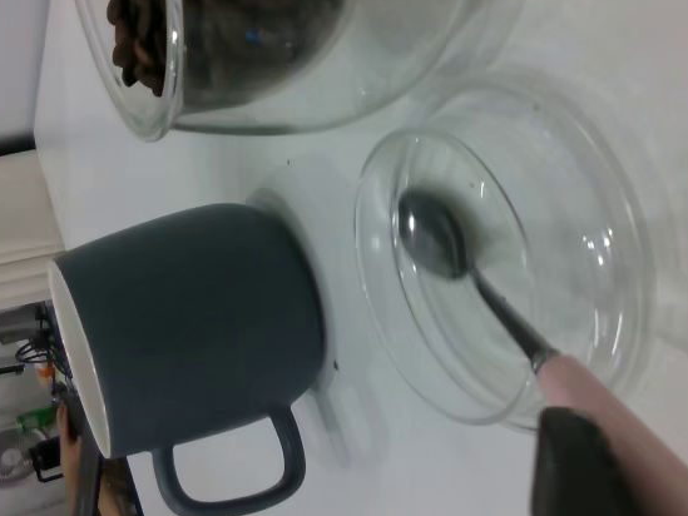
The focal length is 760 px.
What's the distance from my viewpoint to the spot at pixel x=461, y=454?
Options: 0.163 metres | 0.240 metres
0.240 metres
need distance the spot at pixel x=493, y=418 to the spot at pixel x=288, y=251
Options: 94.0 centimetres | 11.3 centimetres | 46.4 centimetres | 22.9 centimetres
11.3 centimetres
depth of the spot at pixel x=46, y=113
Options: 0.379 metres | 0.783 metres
0.783 metres
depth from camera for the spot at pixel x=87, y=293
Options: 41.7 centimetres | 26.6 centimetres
26.6 centimetres
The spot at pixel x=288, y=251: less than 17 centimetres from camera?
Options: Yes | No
No
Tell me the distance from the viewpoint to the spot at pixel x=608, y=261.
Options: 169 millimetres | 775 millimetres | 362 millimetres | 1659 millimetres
169 millimetres
